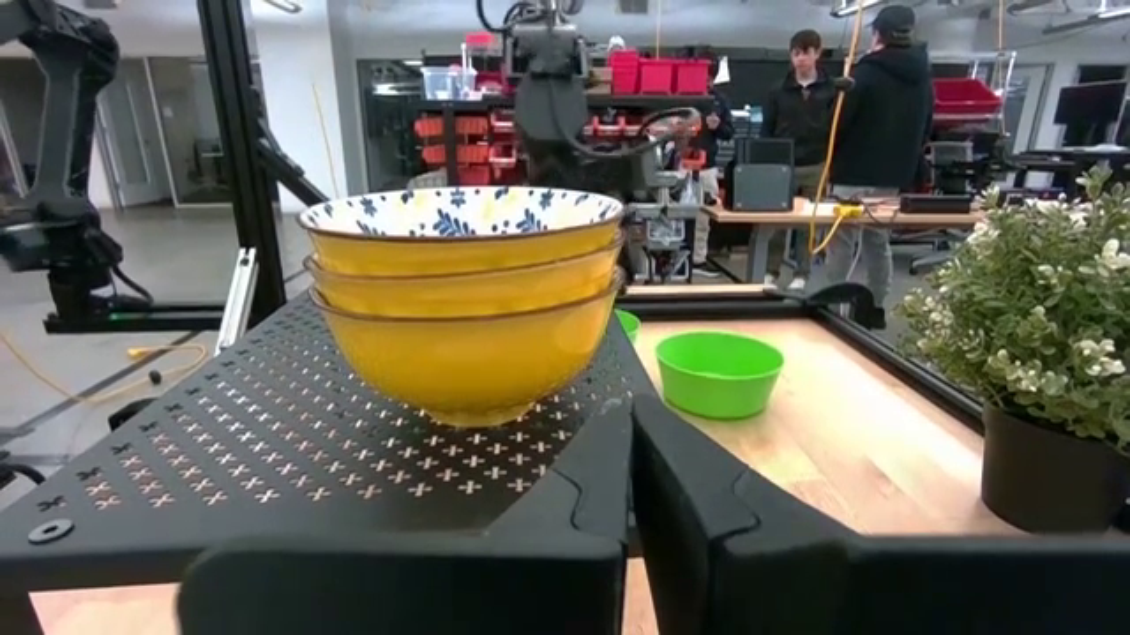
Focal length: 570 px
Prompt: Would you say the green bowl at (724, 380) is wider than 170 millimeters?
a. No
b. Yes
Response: a. No

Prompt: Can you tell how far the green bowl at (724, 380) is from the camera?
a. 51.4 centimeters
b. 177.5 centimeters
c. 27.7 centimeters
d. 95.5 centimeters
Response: a. 51.4 centimeters

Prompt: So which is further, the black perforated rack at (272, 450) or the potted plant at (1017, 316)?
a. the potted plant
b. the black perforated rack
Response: a. the potted plant

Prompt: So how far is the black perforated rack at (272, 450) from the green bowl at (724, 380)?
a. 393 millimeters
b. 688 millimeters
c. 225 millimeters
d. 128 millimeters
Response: a. 393 millimeters

